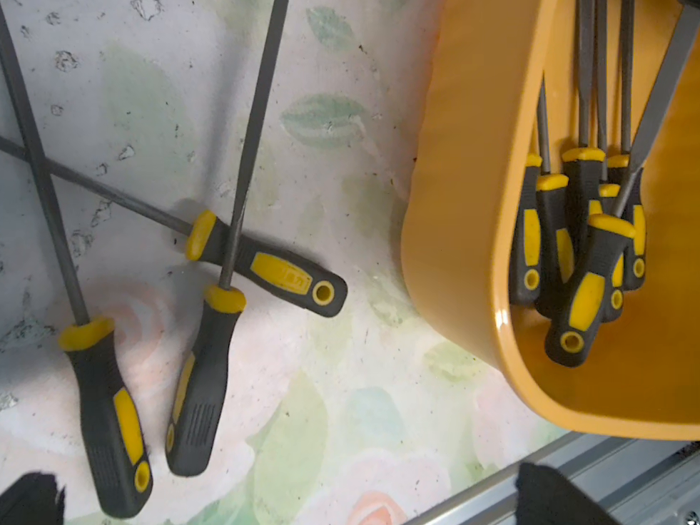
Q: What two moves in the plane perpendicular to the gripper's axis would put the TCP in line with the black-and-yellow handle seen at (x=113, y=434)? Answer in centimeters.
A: Left: 5.3 cm, down: 3.7 cm
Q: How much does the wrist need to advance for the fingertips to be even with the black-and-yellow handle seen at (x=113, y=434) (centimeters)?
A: 3.6 cm
